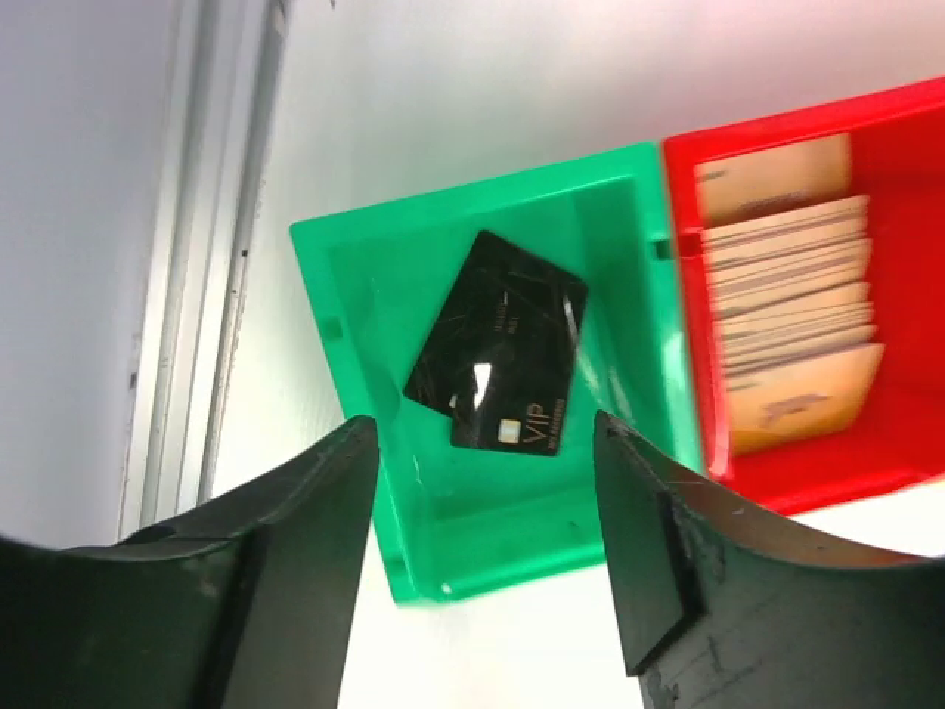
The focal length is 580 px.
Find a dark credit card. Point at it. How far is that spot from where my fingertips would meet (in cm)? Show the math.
Where the fingertips would meet: at (483, 429), depth ≈ 14.9 cm
Dark credit card: at (493, 368), depth ≈ 26.8 cm
Ahead = object depth - fingertip depth = 26.8 - 14.9 = 11.9 cm
Right of the fingertips ≈ 0.5 cm
Down from the fingertips ≈ -1.3 cm
Distance = sqrt(ahead^2 + right^2 + down^2) = sqrt(11.9^2 + 0.5^2 + (-1.3)^2) = 12.0 cm
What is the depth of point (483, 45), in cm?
24.2
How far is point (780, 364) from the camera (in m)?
0.257
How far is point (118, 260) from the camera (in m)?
0.252
